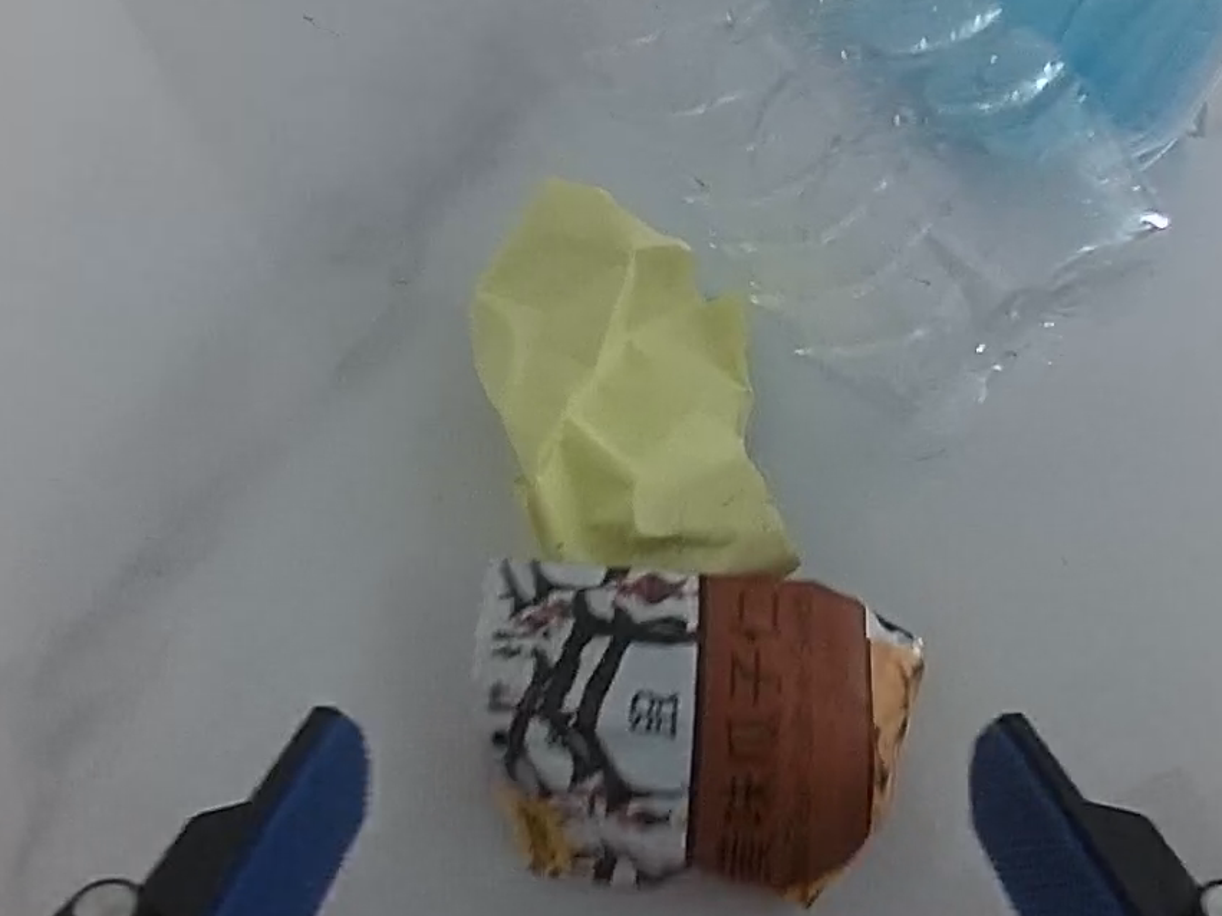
[request] Next: overall length of the printed wrapper. Roughly is fine.
[reply] 0.06 m.
[request] Tell me the distance between the camera and the yellow paper. Roughly is fine.
[reply] 0.13 m.
